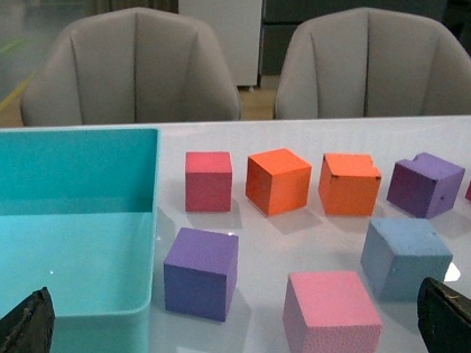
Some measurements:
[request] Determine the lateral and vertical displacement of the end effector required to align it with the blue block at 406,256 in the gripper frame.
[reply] Move 19.9 centimeters to the right and 19.1 centimeters down.
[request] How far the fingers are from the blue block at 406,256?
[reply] About 37.1 centimeters from the blue block at 406,256.
